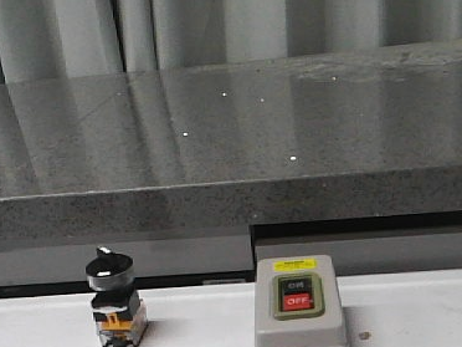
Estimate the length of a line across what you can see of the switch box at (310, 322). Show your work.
Actual span ≈ 5.4 cm
Edges: (256, 327), (343, 320)
Span in the image = √((343 - 256)² + (327 - 320)²) = 87 px
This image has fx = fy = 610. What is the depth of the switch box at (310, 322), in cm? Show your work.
Depth = focal length · actual span / span in the image = 610 · 5.4 / 87 = 37.9 cm
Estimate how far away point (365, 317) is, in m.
0.47
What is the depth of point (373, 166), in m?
0.49
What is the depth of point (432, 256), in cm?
51.8
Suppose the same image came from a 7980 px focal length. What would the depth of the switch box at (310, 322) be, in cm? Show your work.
Depth = focal length · actual span / span in the image = 7980 · 5.4 / 87 = 495.3 cm
